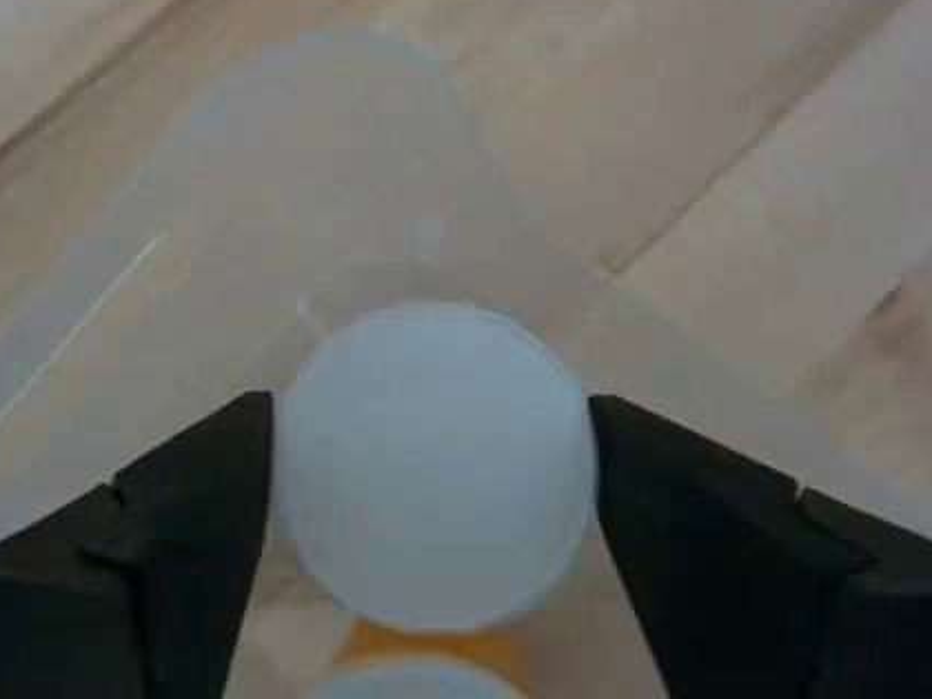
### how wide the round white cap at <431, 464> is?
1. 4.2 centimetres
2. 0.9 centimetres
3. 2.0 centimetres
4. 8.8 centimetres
1

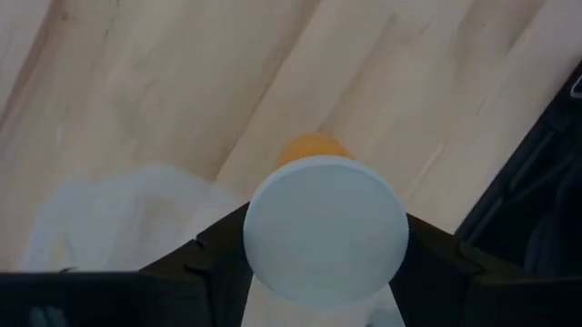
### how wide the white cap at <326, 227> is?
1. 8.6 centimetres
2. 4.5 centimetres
2

